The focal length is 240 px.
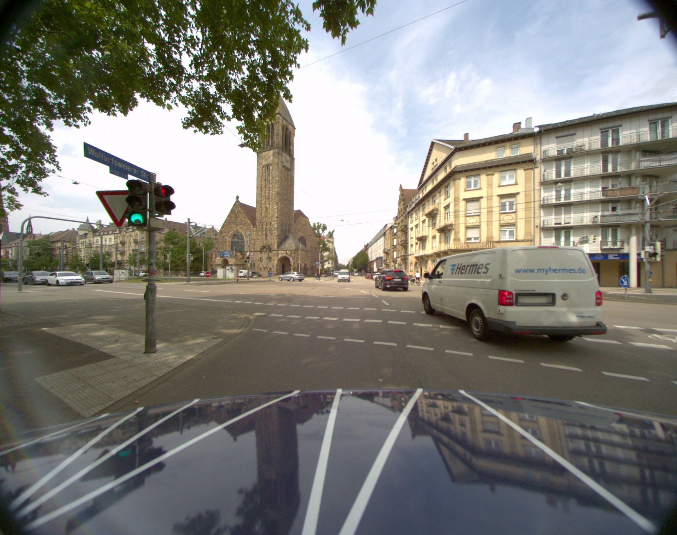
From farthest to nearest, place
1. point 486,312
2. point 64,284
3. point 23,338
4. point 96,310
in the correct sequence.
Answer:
point 64,284, point 96,310, point 23,338, point 486,312

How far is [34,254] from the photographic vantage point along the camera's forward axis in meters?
17.5

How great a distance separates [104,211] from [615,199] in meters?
41.0

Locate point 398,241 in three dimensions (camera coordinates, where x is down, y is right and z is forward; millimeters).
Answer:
(-8003, 16208, 65667)

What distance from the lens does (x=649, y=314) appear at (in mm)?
9546

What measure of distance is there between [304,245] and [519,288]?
197 feet

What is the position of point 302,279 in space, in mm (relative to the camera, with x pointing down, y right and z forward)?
(1321, -5470, 34591)

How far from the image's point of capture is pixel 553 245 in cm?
2836

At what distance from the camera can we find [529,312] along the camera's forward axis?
3802mm

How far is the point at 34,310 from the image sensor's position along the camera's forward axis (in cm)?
912

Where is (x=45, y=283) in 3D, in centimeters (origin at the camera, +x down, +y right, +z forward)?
(146, -3186, 2569)

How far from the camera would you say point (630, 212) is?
2586cm

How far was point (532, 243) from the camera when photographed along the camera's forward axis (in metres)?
29.0

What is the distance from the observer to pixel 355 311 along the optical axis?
10.3 m

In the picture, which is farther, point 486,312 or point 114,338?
point 114,338

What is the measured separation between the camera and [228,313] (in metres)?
9.92

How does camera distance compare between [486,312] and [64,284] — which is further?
[64,284]

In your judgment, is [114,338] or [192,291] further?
[192,291]

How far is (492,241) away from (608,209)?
1146 cm

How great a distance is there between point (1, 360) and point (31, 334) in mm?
2207

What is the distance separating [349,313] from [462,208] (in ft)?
96.9

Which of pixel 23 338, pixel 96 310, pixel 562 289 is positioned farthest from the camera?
pixel 96 310

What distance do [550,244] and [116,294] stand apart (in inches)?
1687
